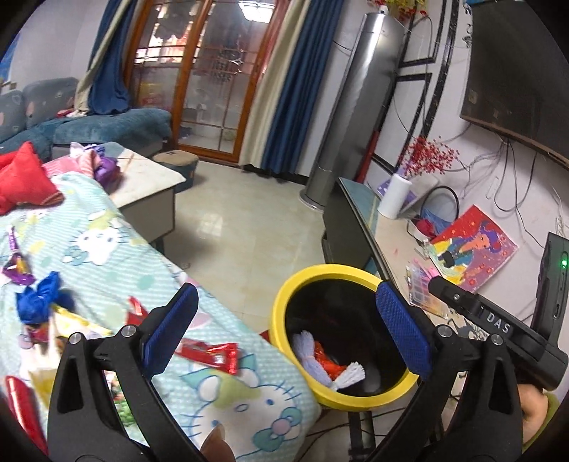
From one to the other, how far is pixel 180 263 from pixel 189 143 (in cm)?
175.7

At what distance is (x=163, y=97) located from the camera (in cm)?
183.2

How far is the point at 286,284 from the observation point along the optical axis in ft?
1.10

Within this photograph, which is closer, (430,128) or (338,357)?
(338,357)

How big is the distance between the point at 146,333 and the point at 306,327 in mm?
454

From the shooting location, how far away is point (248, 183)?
73.18 inches

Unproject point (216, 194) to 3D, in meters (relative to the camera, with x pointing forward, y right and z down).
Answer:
(1.567, -0.500, -0.239)

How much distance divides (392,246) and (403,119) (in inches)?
44.17

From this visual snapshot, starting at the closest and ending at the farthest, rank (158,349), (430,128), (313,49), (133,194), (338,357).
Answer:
(158,349)
(338,357)
(133,194)
(430,128)
(313,49)

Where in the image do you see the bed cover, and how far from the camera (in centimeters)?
[106,255], 20.7 centimeters

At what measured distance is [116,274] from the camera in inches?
7.65

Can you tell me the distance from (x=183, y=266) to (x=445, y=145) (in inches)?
50.70

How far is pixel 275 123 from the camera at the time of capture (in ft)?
5.61

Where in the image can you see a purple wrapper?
(16, 268)

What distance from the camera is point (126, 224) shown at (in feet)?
0.89

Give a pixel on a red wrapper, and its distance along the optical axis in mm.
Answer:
(209,352), 155 mm

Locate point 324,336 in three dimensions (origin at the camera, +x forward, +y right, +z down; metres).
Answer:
(0.472, 0.097, 0.265)

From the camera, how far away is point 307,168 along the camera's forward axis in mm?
2077

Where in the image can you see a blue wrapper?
[38,300]

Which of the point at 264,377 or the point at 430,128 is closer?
the point at 264,377

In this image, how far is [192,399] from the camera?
0.399 feet
